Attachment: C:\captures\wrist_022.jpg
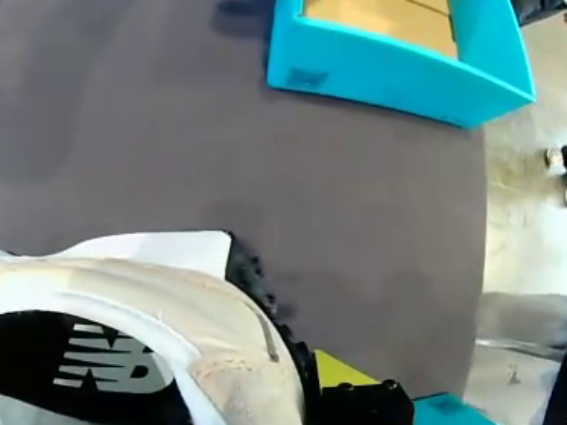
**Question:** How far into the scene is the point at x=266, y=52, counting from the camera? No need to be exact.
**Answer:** I'd estimate 369 mm.

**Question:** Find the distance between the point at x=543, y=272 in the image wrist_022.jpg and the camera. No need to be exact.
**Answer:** Around 1416 mm.

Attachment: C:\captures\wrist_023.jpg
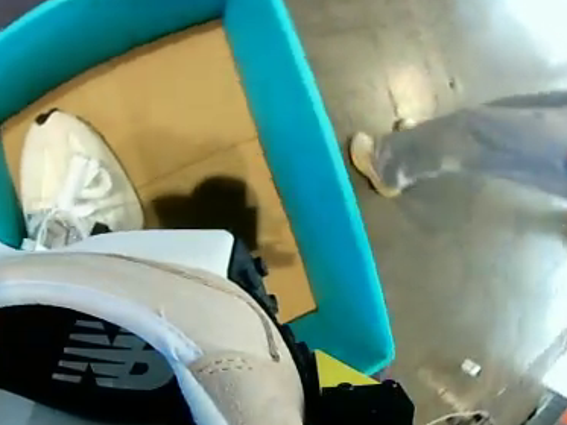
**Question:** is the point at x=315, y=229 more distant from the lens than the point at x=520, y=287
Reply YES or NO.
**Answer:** NO

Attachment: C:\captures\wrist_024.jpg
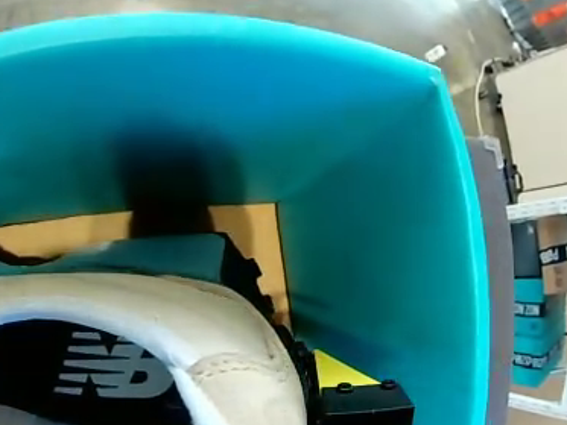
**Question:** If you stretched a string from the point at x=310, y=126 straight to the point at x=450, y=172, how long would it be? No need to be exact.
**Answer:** About 45 mm apart.

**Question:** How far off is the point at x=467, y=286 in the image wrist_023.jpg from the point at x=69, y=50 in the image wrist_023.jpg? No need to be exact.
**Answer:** Straight line: 1831 mm.

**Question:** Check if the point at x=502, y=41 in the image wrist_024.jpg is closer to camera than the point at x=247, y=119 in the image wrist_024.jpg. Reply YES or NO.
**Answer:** NO

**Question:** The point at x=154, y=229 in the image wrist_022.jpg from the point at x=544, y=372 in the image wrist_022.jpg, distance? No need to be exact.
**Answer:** The distance is about 747 mm.

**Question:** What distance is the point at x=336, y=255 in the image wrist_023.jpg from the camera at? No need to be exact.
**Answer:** Somewhere near 261 mm.

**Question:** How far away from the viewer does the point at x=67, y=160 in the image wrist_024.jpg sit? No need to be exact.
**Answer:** I'd say 90 mm.

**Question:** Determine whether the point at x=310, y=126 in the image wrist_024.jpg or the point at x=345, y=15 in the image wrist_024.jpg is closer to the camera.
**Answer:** It's the point at x=310, y=126 in the image wrist_024.jpg.

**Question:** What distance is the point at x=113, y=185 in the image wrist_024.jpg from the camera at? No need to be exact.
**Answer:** Approximately 122 mm.

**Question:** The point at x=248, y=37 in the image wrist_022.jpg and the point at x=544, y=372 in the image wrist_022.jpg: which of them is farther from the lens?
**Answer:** The point at x=544, y=372 in the image wrist_022.jpg.

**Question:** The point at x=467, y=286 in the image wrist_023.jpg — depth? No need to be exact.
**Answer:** 1497 mm.

